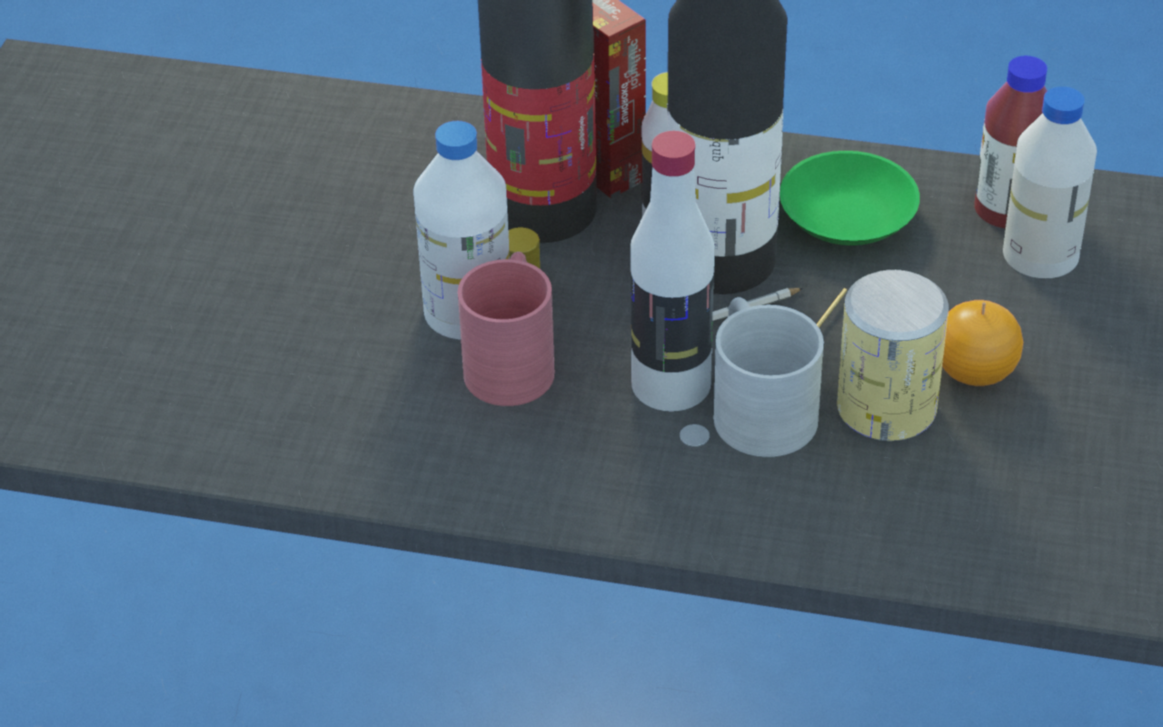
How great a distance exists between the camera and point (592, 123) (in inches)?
75.00

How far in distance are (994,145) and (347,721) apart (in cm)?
89.3

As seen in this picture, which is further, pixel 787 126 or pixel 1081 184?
pixel 787 126

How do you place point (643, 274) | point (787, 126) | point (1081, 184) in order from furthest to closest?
point (787, 126) > point (1081, 184) > point (643, 274)

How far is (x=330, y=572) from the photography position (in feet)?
8.230

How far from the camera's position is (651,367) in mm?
1783

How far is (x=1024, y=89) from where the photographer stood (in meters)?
1.871

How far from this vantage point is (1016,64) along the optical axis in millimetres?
1876

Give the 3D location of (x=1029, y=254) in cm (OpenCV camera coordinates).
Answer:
(35.2, -8.5, 189.6)

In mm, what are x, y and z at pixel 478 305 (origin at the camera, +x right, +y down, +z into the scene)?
(-78, -44, 1823)

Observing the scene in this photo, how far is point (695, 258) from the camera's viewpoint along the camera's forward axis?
5.620 ft

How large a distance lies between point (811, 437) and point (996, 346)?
5.96 inches

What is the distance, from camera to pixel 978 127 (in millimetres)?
3023

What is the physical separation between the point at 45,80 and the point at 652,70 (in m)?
1.157

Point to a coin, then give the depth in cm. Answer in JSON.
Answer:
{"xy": [694, 435], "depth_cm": 178.6}

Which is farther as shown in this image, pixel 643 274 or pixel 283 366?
pixel 283 366

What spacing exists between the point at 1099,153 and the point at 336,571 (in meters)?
1.118

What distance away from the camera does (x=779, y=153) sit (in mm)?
1839
